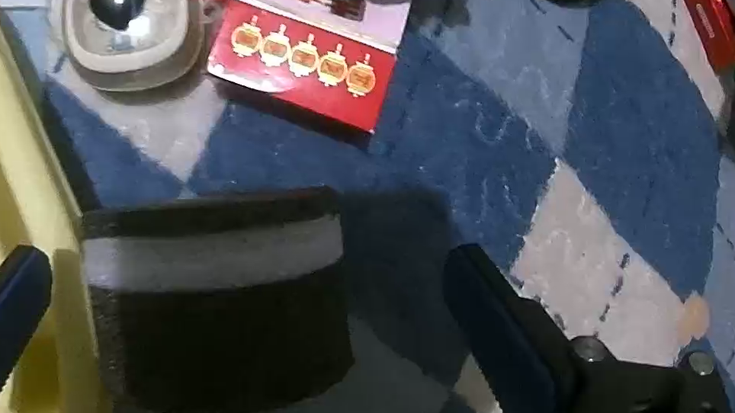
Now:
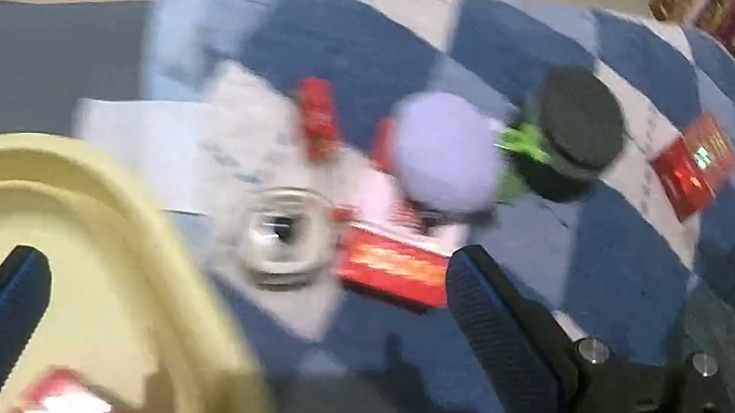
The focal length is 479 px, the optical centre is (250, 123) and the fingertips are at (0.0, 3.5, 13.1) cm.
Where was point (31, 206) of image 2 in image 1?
out of view
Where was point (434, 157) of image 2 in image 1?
out of view
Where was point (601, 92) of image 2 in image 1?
out of view
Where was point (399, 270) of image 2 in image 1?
[306, 69]
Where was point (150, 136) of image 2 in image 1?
out of view
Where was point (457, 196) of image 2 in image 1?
out of view
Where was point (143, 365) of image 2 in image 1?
out of view
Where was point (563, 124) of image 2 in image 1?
out of view
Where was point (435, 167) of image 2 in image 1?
out of view
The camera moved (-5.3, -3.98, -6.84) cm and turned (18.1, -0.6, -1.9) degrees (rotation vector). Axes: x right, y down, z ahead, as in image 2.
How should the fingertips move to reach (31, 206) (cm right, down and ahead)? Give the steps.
In image 1: out of view, so can't triangulate
Depth by eye ≈ 23.8 cm
Right of the camera ≈ -11.8 cm
Down from the camera ≈ 4.5 cm
From the fingertips = (right, down, depth) − fingertips = (-11.8, 4.5, 23.8) − (0.0, 3.5, 13.1) = (-11.8, 1.0, 10.7) cm
Between the fingers? no
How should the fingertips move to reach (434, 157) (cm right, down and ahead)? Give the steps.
In image 1: out of view, so can't triangulate
Depth by eye ≈ 20.7 cm
Right of the camera ≈ 8.4 cm
Down from the camera ≈ 1.5 cm
From the fingertips = (right, down, depth) − fingertips = (8.4, 1.5, 20.7) − (0.0, 3.5, 13.1) = (8.4, -2.0, 7.6) cm
Between the fingers? no
